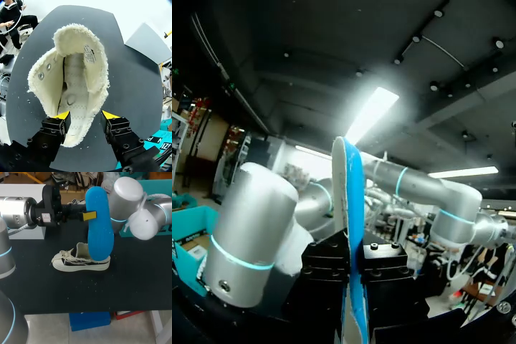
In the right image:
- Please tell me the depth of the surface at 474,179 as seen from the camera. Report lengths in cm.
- About 321.1 cm
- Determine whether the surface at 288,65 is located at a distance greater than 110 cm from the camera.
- Yes
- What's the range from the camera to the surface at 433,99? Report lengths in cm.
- About 181.5 cm
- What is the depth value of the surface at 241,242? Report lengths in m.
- About 0.127 m
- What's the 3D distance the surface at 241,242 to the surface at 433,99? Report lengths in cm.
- About 253.4 cm
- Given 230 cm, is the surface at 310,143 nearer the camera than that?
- No
